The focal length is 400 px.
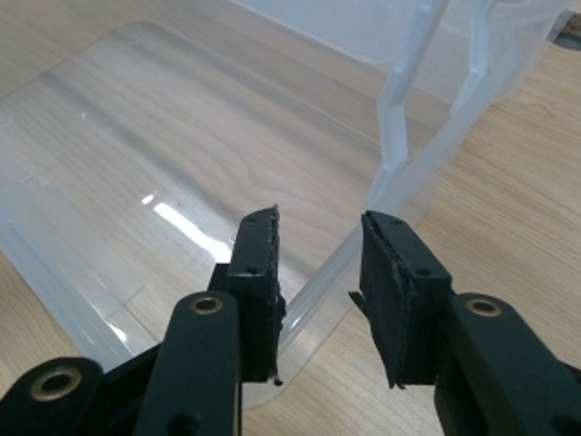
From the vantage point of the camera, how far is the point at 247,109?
0.283 meters

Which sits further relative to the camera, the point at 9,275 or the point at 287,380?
the point at 9,275

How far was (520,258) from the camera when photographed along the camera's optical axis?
0.695 feet

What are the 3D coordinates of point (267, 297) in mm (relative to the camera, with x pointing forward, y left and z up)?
(76, 4, -15)

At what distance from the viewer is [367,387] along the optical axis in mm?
182

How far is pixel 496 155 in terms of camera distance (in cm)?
25.0

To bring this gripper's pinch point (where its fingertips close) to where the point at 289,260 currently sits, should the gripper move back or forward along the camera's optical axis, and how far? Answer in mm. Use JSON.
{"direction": "forward", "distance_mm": 105}

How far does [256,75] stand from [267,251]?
24.8 centimetres

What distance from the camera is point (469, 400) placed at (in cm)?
6.5

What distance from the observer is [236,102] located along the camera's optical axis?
28.7 cm

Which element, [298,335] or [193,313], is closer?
[193,313]

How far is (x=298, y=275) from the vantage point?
213mm

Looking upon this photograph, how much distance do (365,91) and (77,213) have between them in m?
0.212

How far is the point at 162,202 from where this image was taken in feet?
0.797

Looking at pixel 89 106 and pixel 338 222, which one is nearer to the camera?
pixel 338 222

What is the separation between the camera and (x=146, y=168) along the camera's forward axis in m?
0.259

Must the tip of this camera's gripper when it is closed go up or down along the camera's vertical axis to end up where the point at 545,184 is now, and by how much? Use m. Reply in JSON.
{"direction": "up", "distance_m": 0.027}

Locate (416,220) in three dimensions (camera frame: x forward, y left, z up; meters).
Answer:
(0.225, -0.071, -0.002)

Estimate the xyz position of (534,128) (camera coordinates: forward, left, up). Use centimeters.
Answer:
(26.0, -16.1, 5.9)

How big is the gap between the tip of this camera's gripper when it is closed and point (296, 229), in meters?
0.116

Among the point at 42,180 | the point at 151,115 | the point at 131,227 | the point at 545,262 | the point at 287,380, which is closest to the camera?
the point at 287,380

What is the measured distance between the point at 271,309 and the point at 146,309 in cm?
15.2

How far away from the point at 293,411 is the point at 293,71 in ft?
0.771

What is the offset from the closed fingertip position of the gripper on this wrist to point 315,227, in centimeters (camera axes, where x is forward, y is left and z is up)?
(11.6, -0.6, 0.1)

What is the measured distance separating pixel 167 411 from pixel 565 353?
0.202 m

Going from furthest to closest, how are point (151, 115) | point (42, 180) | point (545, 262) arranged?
1. point (151, 115)
2. point (42, 180)
3. point (545, 262)
